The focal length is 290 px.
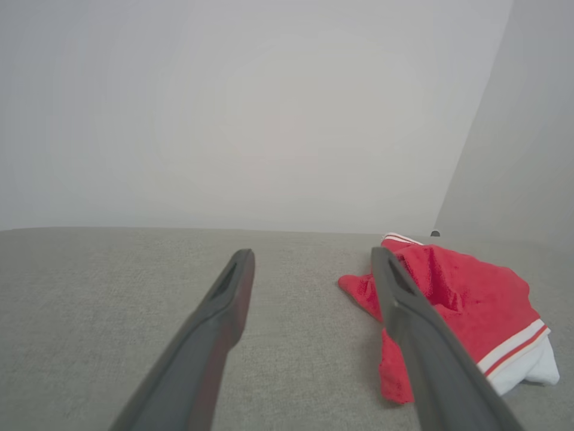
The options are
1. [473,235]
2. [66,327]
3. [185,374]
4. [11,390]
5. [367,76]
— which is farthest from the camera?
[473,235]

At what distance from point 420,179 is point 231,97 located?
486 millimetres

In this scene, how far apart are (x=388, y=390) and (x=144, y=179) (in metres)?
0.612

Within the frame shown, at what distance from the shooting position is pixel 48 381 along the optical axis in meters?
0.223

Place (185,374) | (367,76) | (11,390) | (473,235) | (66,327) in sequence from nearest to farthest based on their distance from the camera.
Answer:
(185,374) → (11,390) → (66,327) → (367,76) → (473,235)

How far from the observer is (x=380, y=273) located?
0.301 ft

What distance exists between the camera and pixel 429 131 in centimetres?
67.3

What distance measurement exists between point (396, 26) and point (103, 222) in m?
0.742

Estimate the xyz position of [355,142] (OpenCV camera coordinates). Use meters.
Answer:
(0.156, -0.167, 0.664)

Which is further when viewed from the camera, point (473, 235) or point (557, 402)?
point (473, 235)

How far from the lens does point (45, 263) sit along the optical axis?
1.182ft

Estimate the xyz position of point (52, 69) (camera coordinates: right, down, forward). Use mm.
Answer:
(-411, -255, 546)

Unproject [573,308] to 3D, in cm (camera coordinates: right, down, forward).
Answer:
(40.3, 13.1, 35.6)

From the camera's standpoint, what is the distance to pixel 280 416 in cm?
20.9

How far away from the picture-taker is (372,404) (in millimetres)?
220

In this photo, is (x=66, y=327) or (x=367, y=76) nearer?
(x=66, y=327)

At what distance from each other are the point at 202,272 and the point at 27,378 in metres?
0.172

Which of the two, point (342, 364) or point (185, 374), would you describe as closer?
point (185, 374)

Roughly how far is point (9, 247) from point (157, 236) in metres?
0.176

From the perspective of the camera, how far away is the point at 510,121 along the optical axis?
0.741 m

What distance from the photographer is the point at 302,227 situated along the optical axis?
2.433 feet

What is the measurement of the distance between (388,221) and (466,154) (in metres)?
0.293

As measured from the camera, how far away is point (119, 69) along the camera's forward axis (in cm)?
55.8
